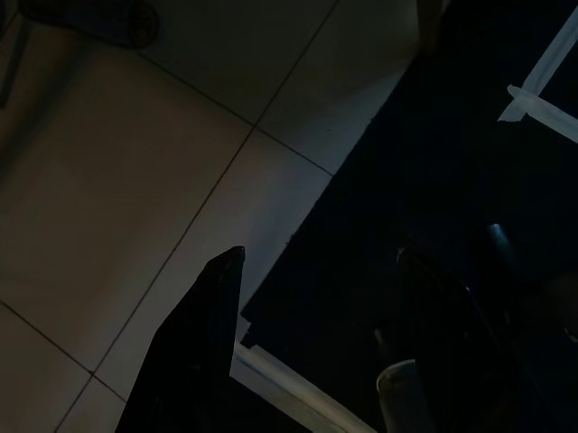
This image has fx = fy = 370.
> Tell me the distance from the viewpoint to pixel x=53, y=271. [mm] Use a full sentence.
The estimated depth of pixel x=53, y=271 from the camera is 765 millimeters.
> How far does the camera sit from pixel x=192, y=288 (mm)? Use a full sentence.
Seen from the camera, pixel x=192, y=288 lies at a depth of 86 millimeters.
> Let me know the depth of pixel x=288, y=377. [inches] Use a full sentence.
Seen from the camera, pixel x=288, y=377 lies at a depth of 26.6 inches.
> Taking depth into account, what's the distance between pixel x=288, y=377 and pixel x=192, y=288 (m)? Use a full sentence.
The distance separating pixel x=288, y=377 and pixel x=192, y=288 is roughly 0.652 meters.
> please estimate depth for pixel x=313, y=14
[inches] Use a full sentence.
Along the camera's viewing axis, pixel x=313, y=14 is 28.4 inches out.
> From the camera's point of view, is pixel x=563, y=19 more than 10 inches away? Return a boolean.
True
